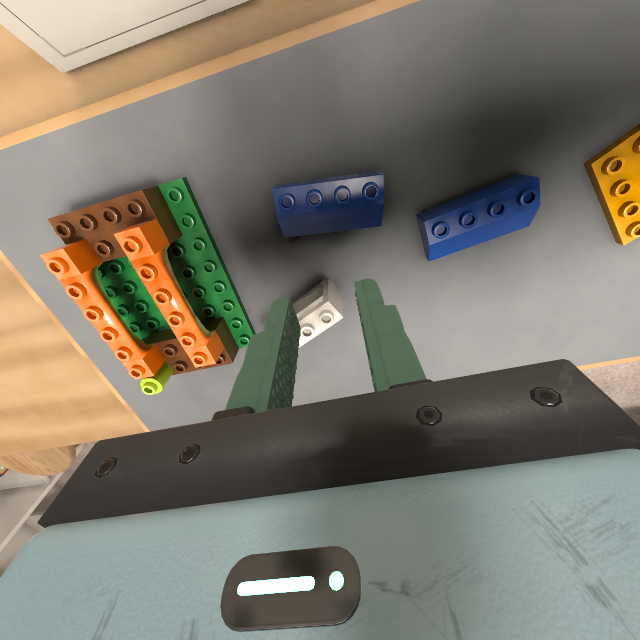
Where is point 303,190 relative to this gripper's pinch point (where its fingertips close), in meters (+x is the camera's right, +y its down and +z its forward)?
(-0.013, -0.067, 0.017)

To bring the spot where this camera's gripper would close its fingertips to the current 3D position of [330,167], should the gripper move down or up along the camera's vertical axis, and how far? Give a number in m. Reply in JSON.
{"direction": "up", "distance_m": 0.085}

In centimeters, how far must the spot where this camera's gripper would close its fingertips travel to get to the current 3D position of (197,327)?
9.2

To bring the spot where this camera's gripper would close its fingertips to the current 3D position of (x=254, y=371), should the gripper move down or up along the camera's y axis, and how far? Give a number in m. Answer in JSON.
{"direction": "down", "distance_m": 0.025}

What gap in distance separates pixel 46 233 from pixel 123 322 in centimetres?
8.7

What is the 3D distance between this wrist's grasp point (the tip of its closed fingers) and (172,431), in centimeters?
9.6

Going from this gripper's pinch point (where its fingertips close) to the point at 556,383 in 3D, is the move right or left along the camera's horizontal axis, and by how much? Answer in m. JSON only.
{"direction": "right", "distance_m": 0.041}

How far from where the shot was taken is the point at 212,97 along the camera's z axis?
0.538 ft

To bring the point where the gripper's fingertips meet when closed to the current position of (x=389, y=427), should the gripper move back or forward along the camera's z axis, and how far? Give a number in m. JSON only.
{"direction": "back", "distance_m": 0.096}

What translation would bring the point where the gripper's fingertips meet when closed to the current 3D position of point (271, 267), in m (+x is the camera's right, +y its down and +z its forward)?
(-0.038, -0.031, 0.062)

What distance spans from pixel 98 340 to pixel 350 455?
0.277 meters

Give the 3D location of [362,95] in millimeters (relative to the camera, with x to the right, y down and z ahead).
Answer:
(23, -122, 162)

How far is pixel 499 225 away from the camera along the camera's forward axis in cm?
18.0

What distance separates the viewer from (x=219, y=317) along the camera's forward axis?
230 millimetres

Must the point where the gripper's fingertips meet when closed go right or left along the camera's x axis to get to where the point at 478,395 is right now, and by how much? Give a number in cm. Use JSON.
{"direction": "right", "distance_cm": 2.8}

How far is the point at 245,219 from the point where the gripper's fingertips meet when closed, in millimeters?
91

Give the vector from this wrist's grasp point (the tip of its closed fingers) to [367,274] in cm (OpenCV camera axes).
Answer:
(3.1, -2.6, 6.3)

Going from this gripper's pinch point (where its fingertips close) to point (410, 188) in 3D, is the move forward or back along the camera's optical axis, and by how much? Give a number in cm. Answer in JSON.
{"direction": "forward", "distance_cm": 3.3}

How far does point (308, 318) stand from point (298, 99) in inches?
4.86

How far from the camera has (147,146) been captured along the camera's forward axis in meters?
0.177
